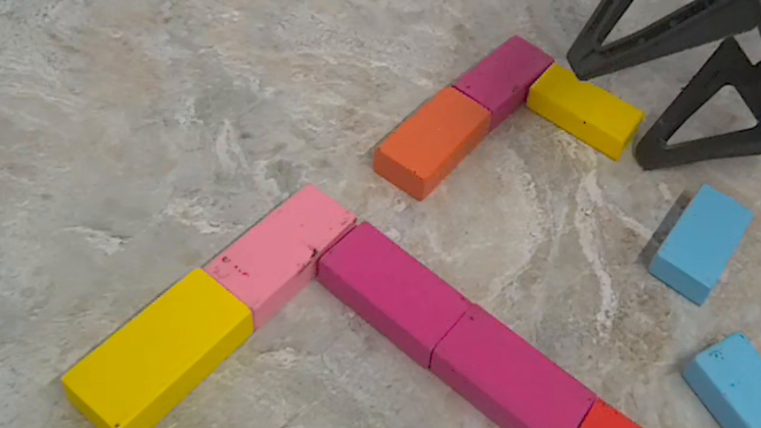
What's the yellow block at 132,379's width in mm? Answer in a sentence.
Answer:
To grasp the yellow block at 132,379, the gripper must open about 35 millimeters.
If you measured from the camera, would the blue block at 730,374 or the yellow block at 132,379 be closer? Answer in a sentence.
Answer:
Depth-wise, of the blue block at 730,374 and the yellow block at 132,379, the nearer is the yellow block.
